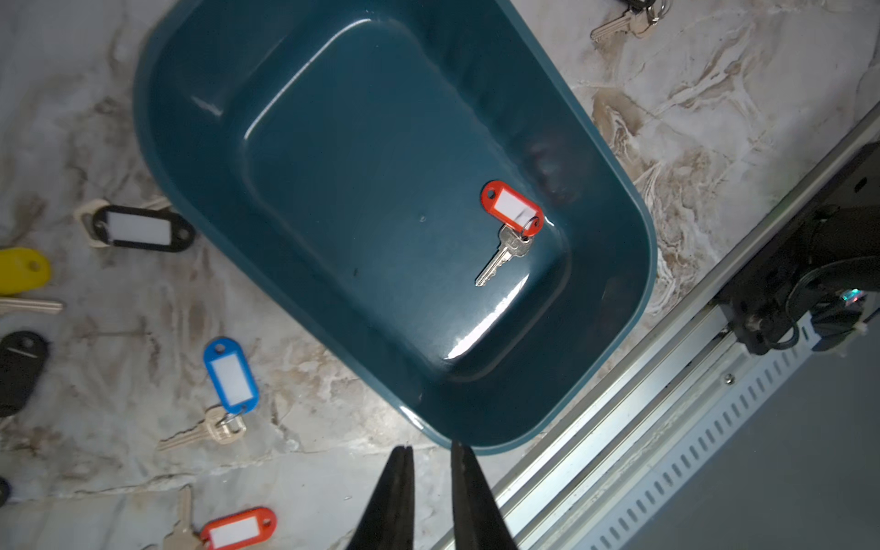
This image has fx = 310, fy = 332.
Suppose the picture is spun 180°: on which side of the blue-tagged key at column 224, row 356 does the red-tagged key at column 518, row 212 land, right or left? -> left
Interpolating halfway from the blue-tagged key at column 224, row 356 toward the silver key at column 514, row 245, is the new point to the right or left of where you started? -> right
